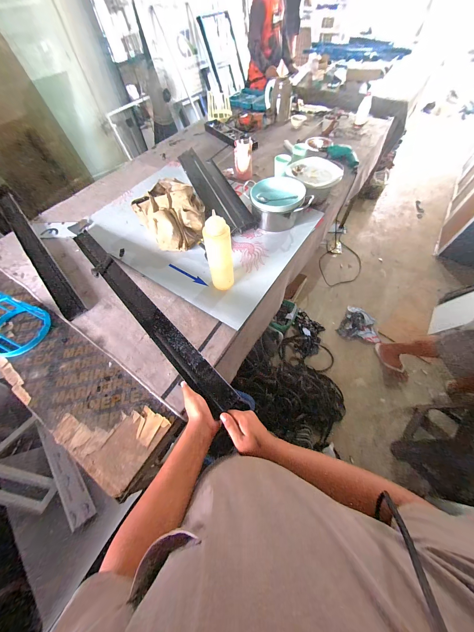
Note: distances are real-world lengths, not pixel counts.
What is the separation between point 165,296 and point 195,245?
0.258 meters

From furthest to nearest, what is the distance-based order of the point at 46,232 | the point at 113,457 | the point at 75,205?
the point at 75,205 → the point at 46,232 → the point at 113,457

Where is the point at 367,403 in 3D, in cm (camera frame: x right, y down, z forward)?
(81.8, 55.2, 137.0)

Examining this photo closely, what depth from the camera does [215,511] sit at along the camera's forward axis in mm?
279

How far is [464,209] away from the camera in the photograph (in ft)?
5.915

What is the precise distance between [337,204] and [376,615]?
4.543 feet

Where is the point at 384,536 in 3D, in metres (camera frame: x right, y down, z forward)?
(0.147, 0.220, 0.218)

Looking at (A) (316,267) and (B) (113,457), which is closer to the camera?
(B) (113,457)

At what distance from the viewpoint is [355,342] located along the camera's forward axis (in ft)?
5.151

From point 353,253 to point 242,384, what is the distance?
1.576 m

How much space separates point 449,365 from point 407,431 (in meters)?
0.458

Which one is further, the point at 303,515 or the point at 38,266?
the point at 38,266

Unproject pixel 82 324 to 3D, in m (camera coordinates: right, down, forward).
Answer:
(-0.531, 0.031, 0.752)

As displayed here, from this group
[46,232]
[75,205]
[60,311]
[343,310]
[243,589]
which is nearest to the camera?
[243,589]

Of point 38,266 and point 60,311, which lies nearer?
point 60,311

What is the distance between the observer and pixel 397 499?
33.3cm

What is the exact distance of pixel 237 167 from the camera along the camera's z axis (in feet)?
3.773

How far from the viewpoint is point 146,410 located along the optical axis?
60.4 cm

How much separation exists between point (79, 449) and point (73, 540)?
1.430ft

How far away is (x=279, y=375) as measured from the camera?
132.0 cm

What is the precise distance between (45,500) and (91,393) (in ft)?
1.825

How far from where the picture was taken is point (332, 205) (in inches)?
44.25

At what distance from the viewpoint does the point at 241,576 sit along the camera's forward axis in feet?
0.639
